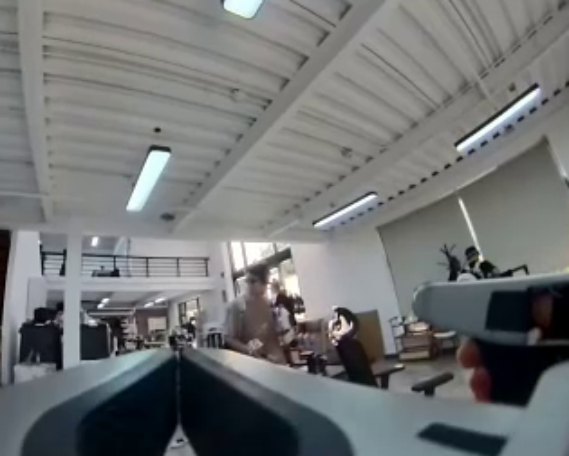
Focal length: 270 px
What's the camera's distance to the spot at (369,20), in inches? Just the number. 60.8
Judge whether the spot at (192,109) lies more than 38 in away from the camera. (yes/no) Yes.
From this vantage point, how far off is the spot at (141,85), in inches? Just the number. 64.8
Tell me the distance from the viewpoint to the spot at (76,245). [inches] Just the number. 114.9
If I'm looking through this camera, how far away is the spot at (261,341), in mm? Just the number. 2029
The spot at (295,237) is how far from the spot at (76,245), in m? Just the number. 3.965
